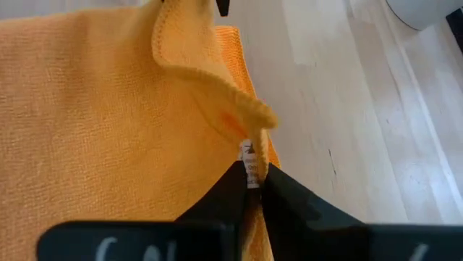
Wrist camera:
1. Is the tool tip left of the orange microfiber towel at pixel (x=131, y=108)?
No.
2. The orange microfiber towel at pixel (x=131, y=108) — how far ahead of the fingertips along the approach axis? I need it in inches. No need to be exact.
2
